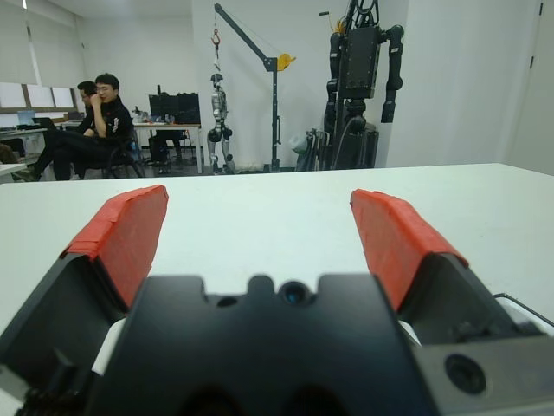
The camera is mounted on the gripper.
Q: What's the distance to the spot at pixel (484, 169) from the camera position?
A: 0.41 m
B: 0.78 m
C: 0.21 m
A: B
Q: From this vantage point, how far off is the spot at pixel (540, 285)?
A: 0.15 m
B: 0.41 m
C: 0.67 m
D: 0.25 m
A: D
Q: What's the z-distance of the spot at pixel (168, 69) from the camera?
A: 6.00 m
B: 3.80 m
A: B
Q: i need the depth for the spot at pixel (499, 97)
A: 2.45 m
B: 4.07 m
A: A
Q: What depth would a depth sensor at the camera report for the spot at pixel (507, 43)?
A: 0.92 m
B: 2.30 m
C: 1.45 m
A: B
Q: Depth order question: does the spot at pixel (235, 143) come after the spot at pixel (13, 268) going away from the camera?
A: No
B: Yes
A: B
